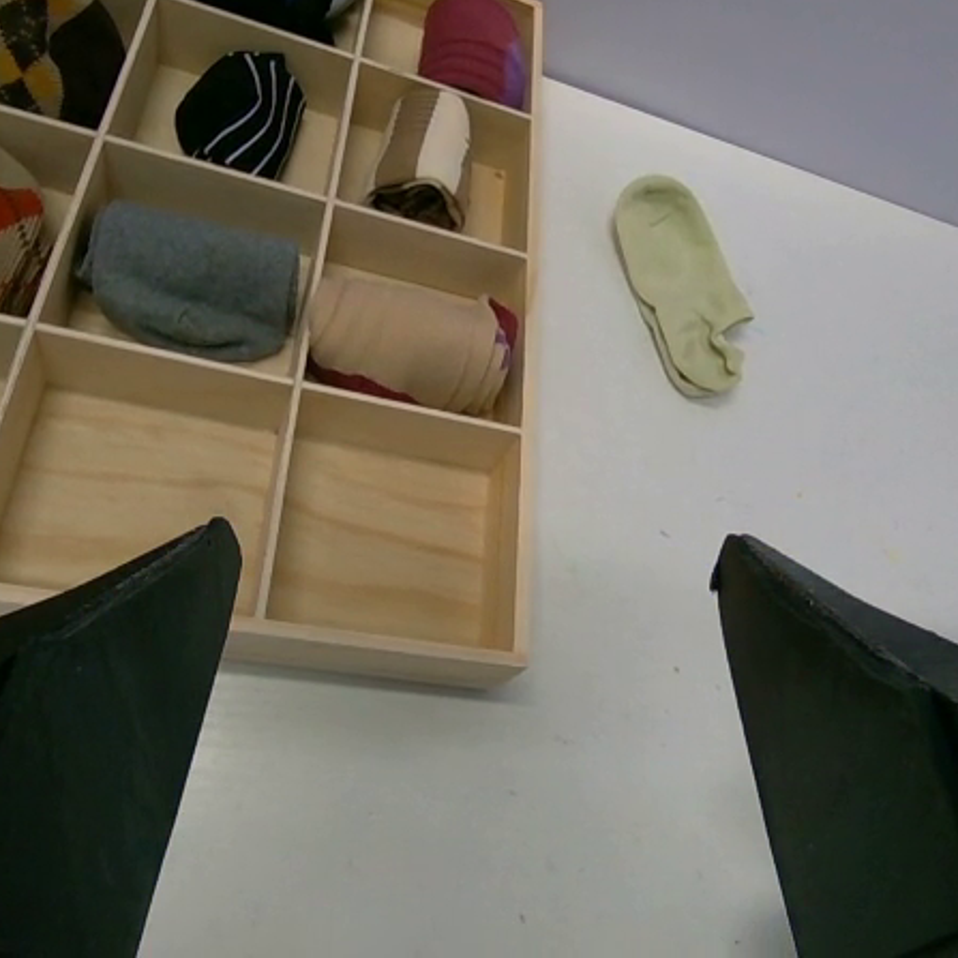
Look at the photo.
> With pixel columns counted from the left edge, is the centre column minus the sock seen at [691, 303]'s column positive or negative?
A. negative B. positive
A
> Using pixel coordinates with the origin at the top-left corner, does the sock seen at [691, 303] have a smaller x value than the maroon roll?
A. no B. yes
A
